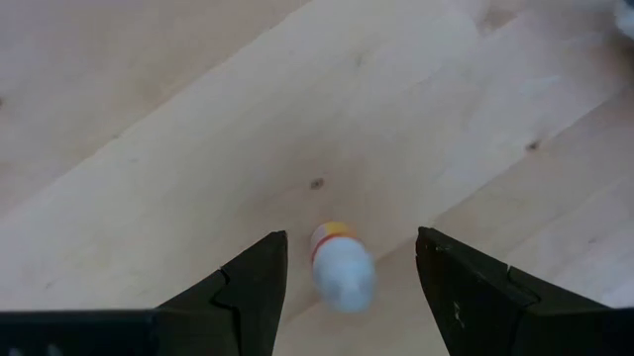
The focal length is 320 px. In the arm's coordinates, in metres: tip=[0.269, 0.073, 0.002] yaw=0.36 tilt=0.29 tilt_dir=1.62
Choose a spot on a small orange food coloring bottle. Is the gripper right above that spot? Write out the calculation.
Small orange food coloring bottle: at (337, 266)
Going straight down, the gripper lands at: (349, 237)
Offset right in the picture ≈ -0.006 m
Offset up in the picture ≈ -0.003 m
Picture right, in the arm's axes = (cos(yaw), sin(yaw)) = (cos(0.36), sin(0.36)) = (0.936, 0.352)
Picture up, in the arm's axes = (-sin(yaw), cos(yaw)) = (-0.352, 0.936)
Move = offset right · picture right + offset up · picture up = -0.006 · (0.936, 0.352) + (-0.003) · (-0.352, 0.936) = (-0.005, -0.005) m
Goal = tip + move = (0.269, 0.073) + (-0.005, -0.005) = (0.264, 0.068) m
Length of the move = √((-0.005)² + (-0.005)²) = 0.007 m
Lined up (within 0.02 m)? 0.007 < 0.02, so yes
